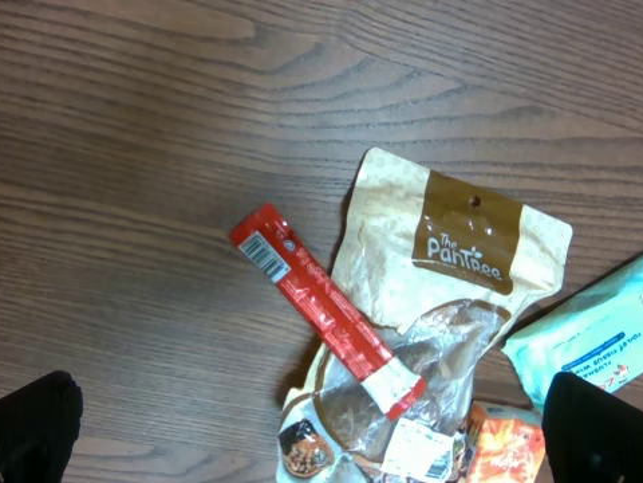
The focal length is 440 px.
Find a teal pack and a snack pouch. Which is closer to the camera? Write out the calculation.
Teal pack: pixel (623, 324), depth ≈ 29.3 cm
Snack pouch: pixel (452, 255), depth ≈ 26.5 cm
Compare the depths: 26.5 < 29.3
Closer to the camera: snack pouch
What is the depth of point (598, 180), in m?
0.291
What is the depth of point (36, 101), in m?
0.241
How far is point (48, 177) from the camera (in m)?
0.251
